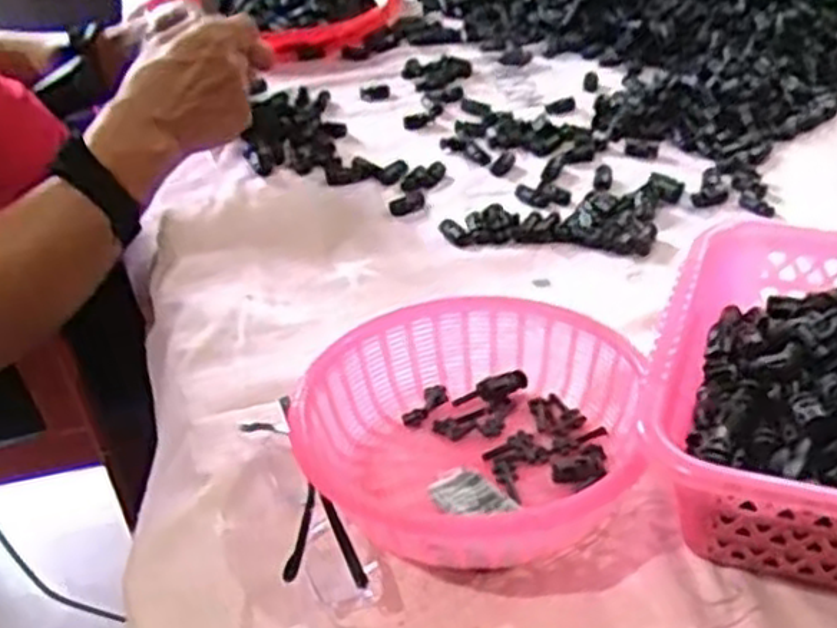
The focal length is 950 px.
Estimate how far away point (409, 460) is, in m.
0.440
